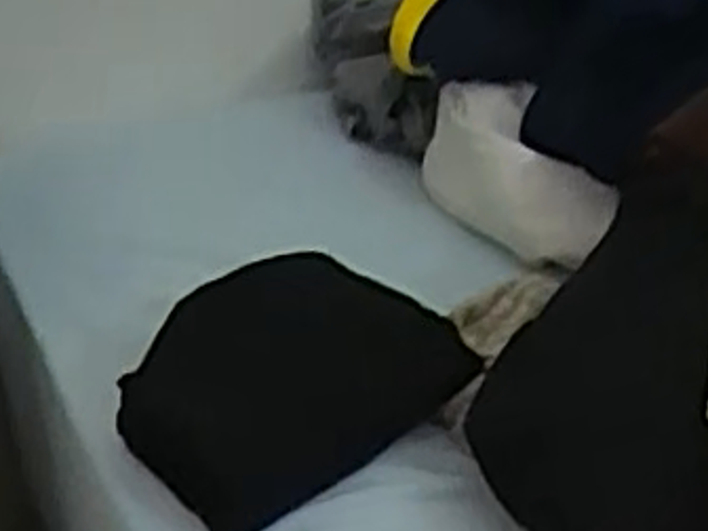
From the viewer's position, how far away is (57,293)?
841mm

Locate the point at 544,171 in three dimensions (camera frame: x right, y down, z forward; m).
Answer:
(0.123, -0.061, 0.843)

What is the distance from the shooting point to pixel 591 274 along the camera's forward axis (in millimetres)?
703

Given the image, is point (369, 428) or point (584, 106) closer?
point (369, 428)

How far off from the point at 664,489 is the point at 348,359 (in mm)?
169

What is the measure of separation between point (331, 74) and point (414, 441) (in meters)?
0.411

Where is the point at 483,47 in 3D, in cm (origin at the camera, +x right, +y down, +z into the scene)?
(9.0, -15.2, 90.2)

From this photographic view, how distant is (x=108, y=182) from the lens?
89.0 cm

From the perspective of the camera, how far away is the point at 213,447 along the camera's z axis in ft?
2.321

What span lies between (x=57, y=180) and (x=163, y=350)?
11.13 inches

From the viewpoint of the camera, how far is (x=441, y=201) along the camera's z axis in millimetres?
904

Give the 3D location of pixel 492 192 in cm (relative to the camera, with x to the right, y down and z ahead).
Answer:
(9.1, -4.8, 86.4)

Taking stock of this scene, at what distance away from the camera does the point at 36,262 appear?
854 mm

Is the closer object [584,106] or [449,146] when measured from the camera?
[584,106]

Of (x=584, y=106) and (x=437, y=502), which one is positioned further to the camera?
(x=584, y=106)

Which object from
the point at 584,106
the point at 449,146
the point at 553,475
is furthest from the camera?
the point at 449,146

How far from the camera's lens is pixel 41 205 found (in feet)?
2.938

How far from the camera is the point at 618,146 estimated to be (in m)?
0.825

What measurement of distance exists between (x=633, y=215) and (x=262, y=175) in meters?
0.354

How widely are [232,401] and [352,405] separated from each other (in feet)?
0.208

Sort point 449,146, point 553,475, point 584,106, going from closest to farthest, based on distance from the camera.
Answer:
point 553,475 < point 584,106 < point 449,146

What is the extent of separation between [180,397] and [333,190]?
0.292m

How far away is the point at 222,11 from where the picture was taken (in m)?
1.135
